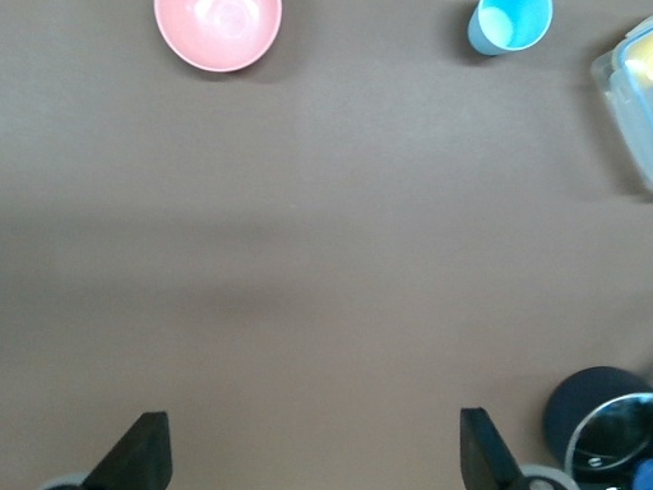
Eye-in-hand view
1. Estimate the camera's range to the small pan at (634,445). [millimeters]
about 615 millimeters
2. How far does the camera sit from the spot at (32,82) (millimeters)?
about 595 millimeters
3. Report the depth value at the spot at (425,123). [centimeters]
about 59.5 centimeters
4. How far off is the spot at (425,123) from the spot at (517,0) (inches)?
about 6.6 inches
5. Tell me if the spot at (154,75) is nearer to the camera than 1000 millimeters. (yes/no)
yes
